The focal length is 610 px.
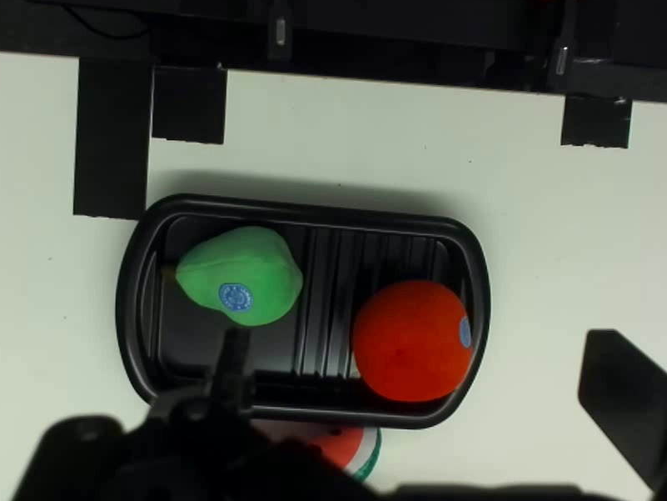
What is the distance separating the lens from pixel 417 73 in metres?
0.486

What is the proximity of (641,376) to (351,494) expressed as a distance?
0.264 ft

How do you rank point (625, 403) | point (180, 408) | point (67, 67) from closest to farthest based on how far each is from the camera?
point (180, 408)
point (625, 403)
point (67, 67)

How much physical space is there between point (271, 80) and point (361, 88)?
6.3cm

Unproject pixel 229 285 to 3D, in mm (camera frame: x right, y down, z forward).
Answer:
(-66, 22, 382)

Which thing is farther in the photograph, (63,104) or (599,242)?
(599,242)

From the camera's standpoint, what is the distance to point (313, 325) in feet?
1.472

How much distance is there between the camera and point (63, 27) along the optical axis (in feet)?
3.791

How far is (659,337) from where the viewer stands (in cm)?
48.7

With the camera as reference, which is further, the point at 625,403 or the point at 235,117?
the point at 235,117

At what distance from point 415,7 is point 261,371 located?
0.962 feet

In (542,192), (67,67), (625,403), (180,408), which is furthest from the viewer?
(542,192)

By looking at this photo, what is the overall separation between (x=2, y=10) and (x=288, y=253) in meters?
1.065

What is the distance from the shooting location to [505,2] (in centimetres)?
46.9

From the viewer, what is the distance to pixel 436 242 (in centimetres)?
44.2

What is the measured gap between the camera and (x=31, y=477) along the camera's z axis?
9.3 cm

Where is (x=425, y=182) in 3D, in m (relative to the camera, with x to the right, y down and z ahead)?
(0.066, -0.049, 0.446)

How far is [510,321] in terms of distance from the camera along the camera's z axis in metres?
0.470

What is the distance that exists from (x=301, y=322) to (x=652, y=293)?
0.880 ft

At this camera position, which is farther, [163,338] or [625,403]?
[163,338]

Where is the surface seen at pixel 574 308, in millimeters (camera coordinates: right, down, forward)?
(181, 44, 474)

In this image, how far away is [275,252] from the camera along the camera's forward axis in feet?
1.254

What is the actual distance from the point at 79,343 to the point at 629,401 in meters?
0.391
